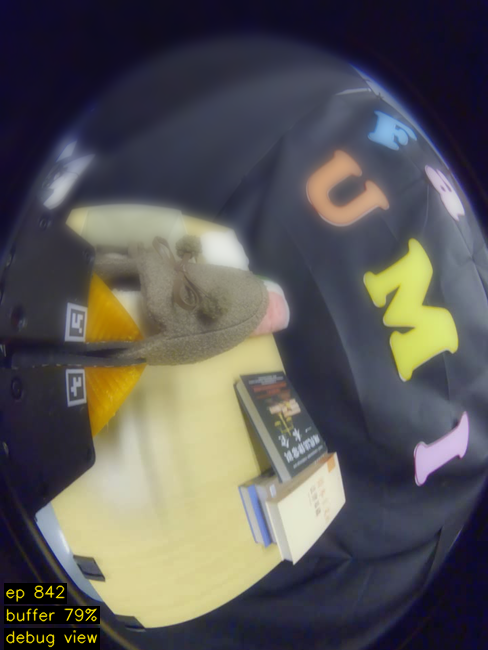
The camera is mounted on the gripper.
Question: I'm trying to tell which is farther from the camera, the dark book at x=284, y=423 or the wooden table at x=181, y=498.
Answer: the dark book

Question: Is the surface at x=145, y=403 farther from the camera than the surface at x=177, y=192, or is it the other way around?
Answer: the surface at x=177, y=192

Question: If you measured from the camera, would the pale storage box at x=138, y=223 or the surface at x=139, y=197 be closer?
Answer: the pale storage box at x=138, y=223

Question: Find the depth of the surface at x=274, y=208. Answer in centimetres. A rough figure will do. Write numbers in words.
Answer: eighty-five centimetres

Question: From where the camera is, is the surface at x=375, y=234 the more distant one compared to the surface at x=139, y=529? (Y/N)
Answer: Y

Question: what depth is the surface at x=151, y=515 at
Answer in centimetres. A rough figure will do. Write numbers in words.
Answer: twenty-three centimetres

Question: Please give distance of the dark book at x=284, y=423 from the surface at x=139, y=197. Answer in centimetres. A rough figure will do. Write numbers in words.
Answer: one hundred twenty-three centimetres

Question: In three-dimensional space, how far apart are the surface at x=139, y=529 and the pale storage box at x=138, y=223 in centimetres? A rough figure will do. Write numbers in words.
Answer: sixty-one centimetres

